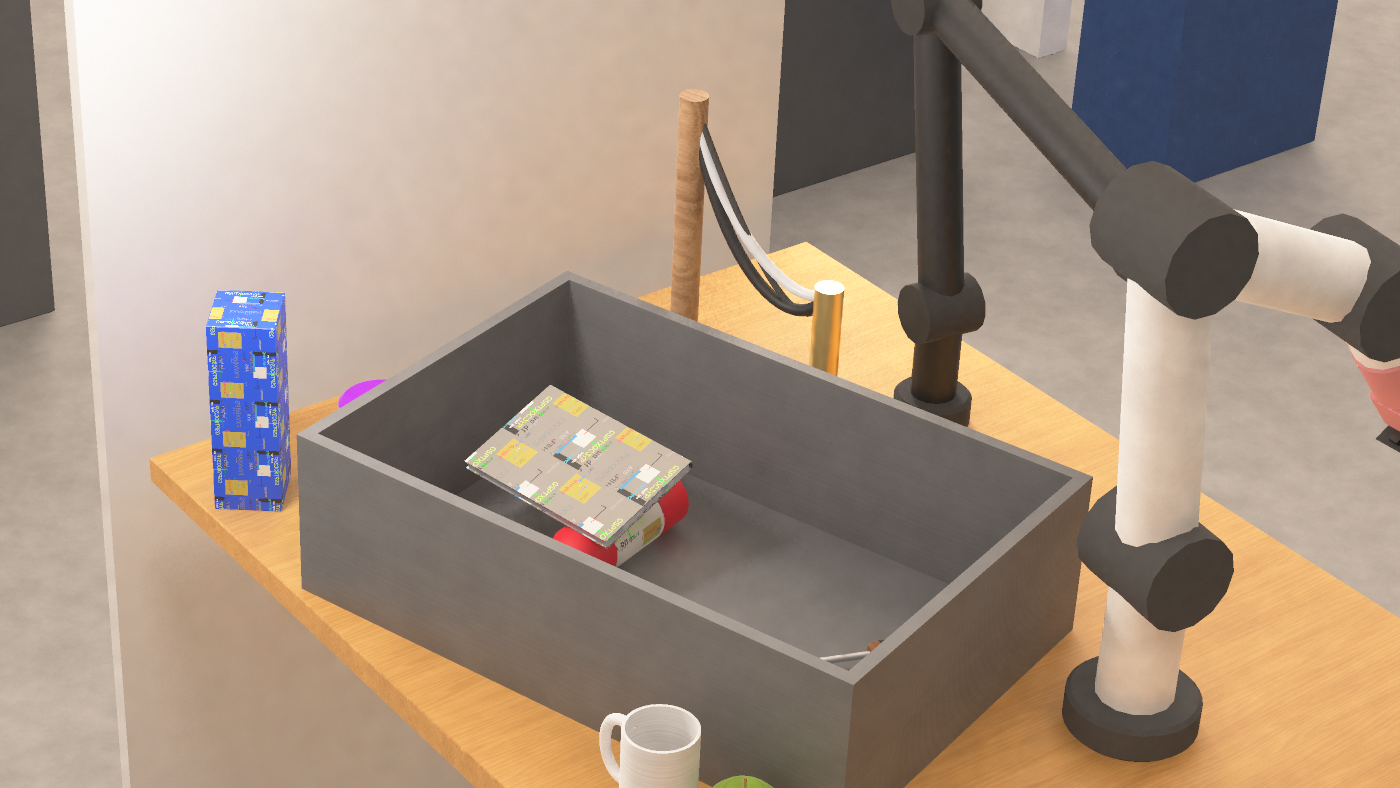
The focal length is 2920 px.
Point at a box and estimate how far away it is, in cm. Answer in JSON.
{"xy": [249, 400], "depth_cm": 277.5}
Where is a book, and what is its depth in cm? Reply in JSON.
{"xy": [578, 466], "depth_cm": 276.6}
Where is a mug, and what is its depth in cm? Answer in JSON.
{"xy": [654, 747], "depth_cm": 245.6}
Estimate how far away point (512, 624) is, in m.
2.58
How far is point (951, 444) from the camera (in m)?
2.71
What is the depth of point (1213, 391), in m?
4.46
